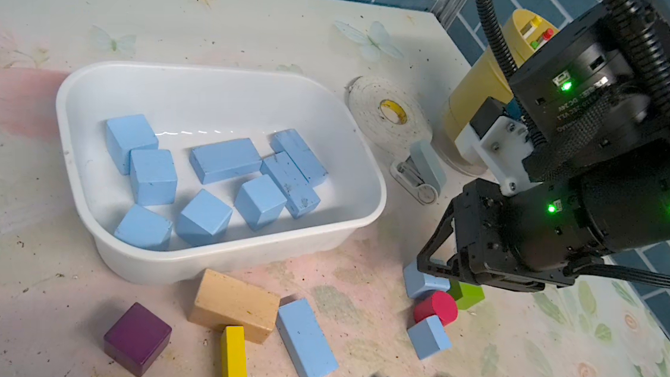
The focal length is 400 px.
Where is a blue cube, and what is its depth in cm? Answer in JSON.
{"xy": [127, 131], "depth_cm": 31.7}
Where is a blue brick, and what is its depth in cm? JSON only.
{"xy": [305, 341], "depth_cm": 31.3}
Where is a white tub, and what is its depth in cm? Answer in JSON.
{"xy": [202, 106], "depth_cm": 35.7}
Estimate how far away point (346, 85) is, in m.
0.523
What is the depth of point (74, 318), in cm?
26.8
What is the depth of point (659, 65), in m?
0.170
